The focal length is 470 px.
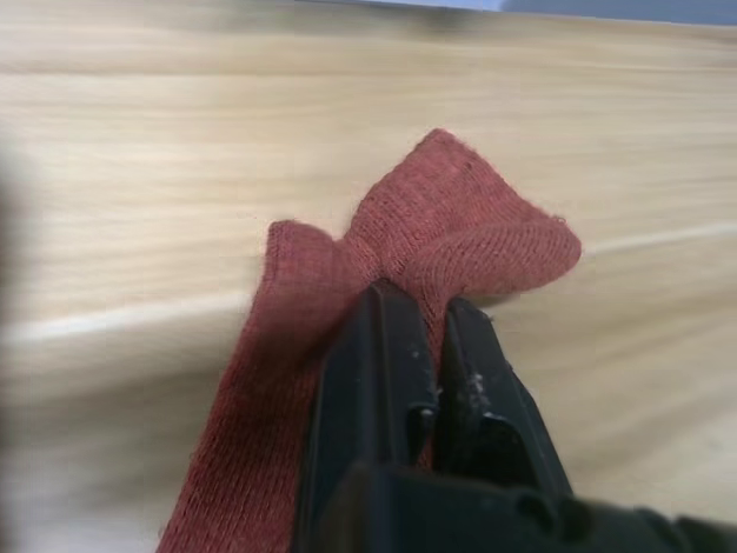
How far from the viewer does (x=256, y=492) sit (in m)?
0.074

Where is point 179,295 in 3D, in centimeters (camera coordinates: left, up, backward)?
(4.3, -0.4, -10.4)

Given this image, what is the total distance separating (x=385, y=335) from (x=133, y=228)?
75 mm

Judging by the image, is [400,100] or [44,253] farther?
[400,100]

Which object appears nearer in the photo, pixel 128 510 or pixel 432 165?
pixel 128 510

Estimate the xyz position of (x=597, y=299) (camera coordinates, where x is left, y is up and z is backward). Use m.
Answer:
(-0.064, -0.006, -0.129)

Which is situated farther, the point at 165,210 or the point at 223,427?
the point at 165,210

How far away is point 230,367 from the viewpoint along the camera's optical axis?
8.1cm

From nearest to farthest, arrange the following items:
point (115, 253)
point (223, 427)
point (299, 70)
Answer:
point (223, 427) < point (115, 253) < point (299, 70)

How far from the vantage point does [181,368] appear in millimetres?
95

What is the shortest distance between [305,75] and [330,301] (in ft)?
0.302

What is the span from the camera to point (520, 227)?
0.101 meters

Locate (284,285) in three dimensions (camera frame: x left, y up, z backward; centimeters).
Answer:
(1.6, -0.2, -8.7)

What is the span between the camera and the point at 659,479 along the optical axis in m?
0.105

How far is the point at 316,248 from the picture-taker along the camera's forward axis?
9.6 centimetres

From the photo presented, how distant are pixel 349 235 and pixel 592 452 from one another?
2.95 inches

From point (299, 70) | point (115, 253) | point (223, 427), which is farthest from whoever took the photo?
point (299, 70)

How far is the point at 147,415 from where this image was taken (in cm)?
8.9

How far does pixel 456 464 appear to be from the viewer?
65 mm

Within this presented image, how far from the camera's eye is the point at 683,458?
0.357 ft

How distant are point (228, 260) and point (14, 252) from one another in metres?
0.046

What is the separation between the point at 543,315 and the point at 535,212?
28 mm

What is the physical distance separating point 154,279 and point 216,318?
0.017 m
